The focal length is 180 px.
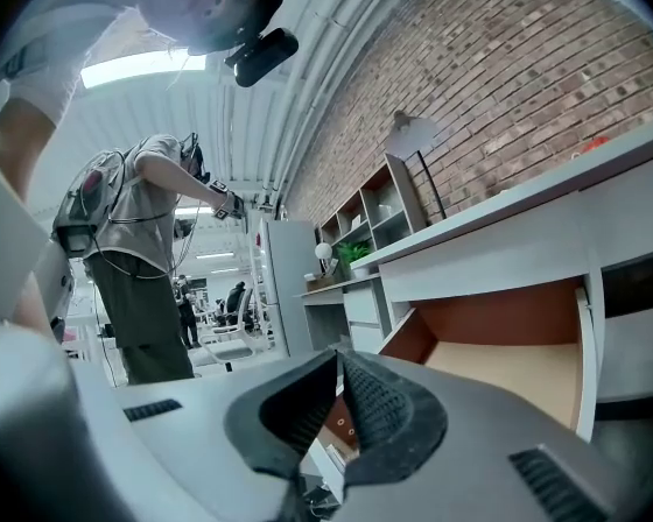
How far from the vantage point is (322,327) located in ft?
4.213

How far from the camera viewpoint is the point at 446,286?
0.718 ft

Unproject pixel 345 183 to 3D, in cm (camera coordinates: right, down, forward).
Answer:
(15.4, -64.4, 138.4)

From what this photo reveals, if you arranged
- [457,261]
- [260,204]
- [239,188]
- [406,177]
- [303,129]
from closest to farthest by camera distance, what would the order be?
[457,261] < [406,177] < [303,129] < [239,188] < [260,204]

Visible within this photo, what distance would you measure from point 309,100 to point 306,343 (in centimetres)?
237.8

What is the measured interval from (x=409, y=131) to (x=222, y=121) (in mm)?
2486

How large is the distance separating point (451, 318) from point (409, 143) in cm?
44.1

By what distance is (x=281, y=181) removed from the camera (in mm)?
2589

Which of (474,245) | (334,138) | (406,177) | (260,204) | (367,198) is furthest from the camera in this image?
(260,204)

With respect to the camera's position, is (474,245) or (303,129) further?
(303,129)

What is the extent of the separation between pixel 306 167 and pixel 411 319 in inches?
90.88

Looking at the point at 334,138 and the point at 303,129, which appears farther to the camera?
the point at 303,129

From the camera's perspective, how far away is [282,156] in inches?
83.34

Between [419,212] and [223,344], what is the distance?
65.33 inches

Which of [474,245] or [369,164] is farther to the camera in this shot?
[369,164]

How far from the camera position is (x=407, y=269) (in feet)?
0.929

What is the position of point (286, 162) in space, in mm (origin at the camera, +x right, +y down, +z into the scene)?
(-565, -1352, 2230)

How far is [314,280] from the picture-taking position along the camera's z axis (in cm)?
110.2

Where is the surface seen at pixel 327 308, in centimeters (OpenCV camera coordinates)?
(0.3, 36.1, 131.9)

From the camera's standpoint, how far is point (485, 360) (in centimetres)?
19.6

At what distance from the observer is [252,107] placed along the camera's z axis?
1.654m

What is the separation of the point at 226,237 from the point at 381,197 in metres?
3.940

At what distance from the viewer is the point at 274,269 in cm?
163.5
